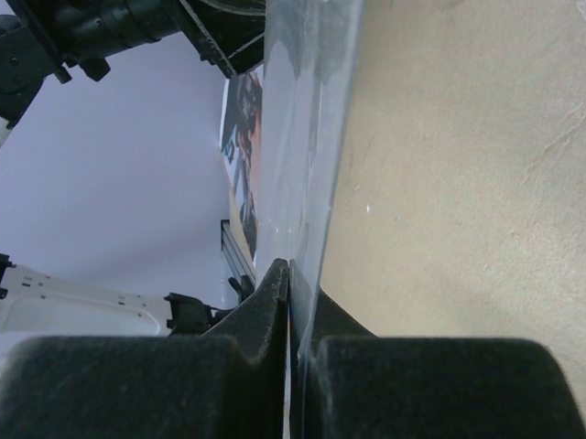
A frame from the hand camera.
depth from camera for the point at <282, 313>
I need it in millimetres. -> 94
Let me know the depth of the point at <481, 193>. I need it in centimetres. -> 19.5
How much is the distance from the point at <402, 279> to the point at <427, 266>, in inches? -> 1.1
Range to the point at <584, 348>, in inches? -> 6.0
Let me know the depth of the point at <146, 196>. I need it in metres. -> 0.755
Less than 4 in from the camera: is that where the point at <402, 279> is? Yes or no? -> No
